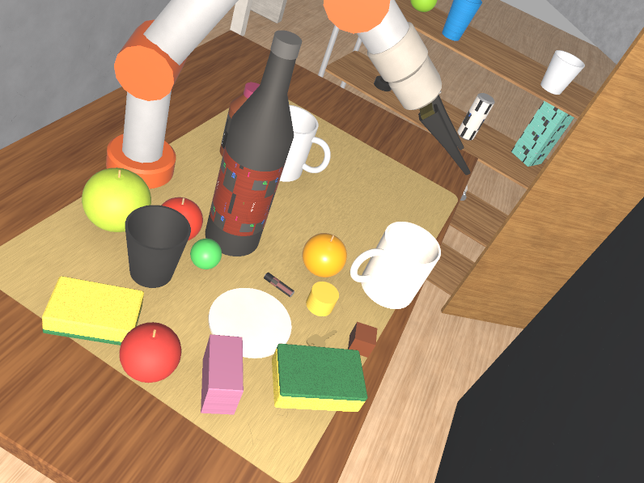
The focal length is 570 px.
Q: Estimate how far from the lens the block at pixel [362, 339] is. Answer in a sentence.
A: Looking through the camera, the block at pixel [362, 339] is about 70.1 cm away.
Q: I want to know how far the mug at pixel [394, 271] is from the surface at [13, 397]. Answer in a sentence.
A: The surface at [13, 397] lies at a distance from the mug at pixel [394, 271] of about 45.4 cm.
Q: The surface at [217, 338] — depth? Answer in a sentence.
A: In this image, the depth of the surface at [217, 338] is roughly 61.1 cm.
Q: What's the distance from my viewpoint to the sponge at pixel [318, 378]? Answer in a sentence.
A: Relative to the camera, the sponge at pixel [318, 378] sits at a depth of 63.7 cm.
Q: Not the pixel distance, the real one: how far is the sponge at pixel [318, 378] from the block at pixel [362, 339]? Answer in a sentence.
A: The vector from the sponge at pixel [318, 378] to the block at pixel [362, 339] has a length of 9.0 cm.
Q: Depth reading at the ball at pixel [205, 253]? Tell me briefly.
A: The depth of the ball at pixel [205, 253] is 71.2 cm.
Q: How far away from the viewer does the mug at pixel [394, 271] sit? Answer in a sentence.
A: Measured from the camera, the mug at pixel [394, 271] is 74.7 cm away.
